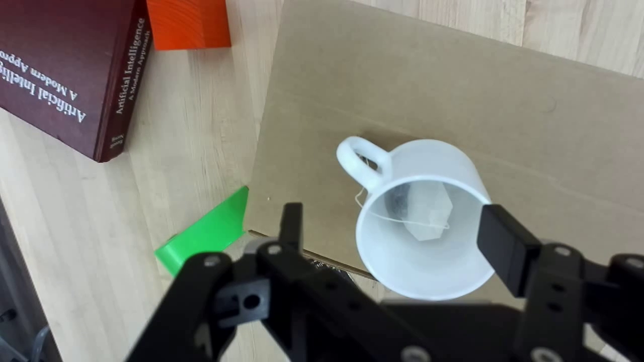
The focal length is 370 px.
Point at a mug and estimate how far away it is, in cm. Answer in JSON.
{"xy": [436, 269], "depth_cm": 23.3}
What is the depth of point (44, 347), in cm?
208.4
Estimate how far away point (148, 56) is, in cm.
39.8
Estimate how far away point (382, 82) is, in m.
0.267
